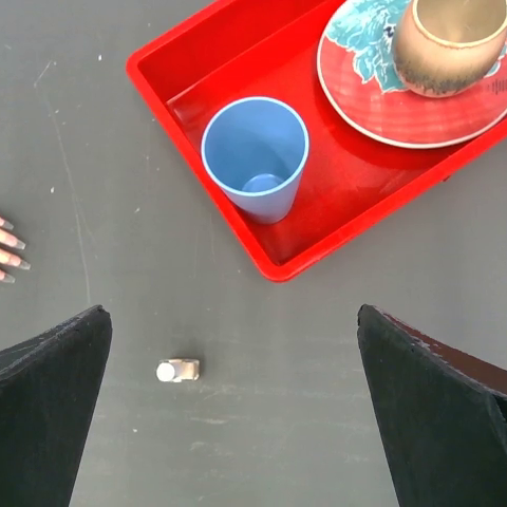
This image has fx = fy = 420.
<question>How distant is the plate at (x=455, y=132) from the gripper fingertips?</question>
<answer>Roughly 39.2 cm</answer>
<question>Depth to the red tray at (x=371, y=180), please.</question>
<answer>Roughly 45.3 cm</answer>
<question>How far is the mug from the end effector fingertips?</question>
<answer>Roughly 40.2 cm</answer>
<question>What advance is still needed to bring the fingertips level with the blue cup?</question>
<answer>Roughly 26.5 cm</answer>
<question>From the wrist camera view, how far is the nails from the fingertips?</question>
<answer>Roughly 41.5 cm</answer>
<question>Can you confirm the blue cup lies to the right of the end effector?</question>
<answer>Yes</answer>
